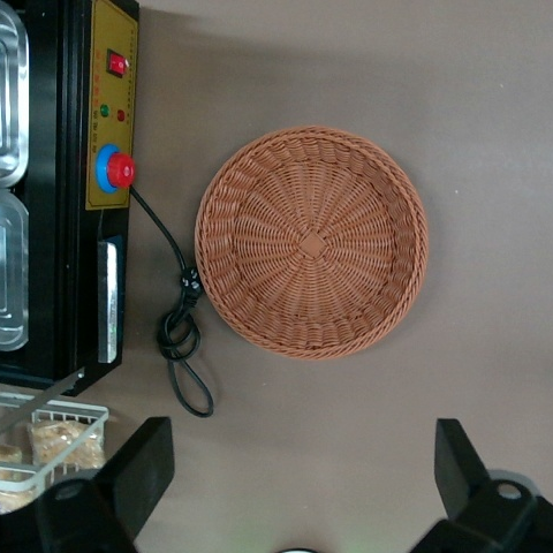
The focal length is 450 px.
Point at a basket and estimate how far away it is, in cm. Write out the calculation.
Pixel: (310, 233)
Endpoints: (311, 127), (311, 358)
Span in the image = 358 - 127 = 231 px
Physical span ≈ 28.8 cm
Depth = focal length * physical span / span in the image = 450 * 28.8 / 231 = 56.1 cm
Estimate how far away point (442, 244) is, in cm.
60.5
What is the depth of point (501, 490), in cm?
10.4
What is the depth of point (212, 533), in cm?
71.5
